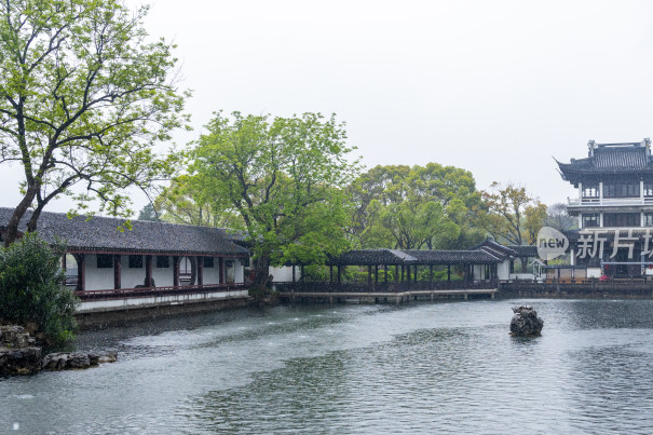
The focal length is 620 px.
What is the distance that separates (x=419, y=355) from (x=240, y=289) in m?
26.1

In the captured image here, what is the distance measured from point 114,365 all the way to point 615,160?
61.8 metres

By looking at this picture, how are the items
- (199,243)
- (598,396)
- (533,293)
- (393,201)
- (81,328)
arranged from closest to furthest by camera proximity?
1. (598,396)
2. (81,328)
3. (199,243)
4. (533,293)
5. (393,201)

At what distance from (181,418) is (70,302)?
13.1 metres

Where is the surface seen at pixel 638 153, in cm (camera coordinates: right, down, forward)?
(3423, -698, 6796)

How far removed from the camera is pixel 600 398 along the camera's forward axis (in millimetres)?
16297

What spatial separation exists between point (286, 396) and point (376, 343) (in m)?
11.0

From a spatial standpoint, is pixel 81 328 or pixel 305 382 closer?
pixel 305 382

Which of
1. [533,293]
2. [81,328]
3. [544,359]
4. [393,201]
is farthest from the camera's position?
[393,201]

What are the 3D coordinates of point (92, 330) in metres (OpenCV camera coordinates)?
(-11.61, 5.63, 31.12)

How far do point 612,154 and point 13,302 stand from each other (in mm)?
63771

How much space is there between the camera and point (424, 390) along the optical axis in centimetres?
1772

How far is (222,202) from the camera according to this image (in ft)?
160

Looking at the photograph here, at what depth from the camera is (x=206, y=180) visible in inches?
1879

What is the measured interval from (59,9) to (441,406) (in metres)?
23.5

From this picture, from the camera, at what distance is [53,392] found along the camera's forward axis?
17.4 meters

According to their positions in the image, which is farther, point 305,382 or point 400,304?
point 400,304

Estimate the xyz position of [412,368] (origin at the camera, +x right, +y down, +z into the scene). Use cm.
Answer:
(298, 521, 2127)

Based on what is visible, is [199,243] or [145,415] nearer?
[145,415]

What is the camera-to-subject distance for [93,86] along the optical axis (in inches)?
1154

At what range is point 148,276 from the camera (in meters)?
39.7

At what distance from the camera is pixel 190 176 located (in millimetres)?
49407

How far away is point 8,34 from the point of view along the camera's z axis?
2723 cm
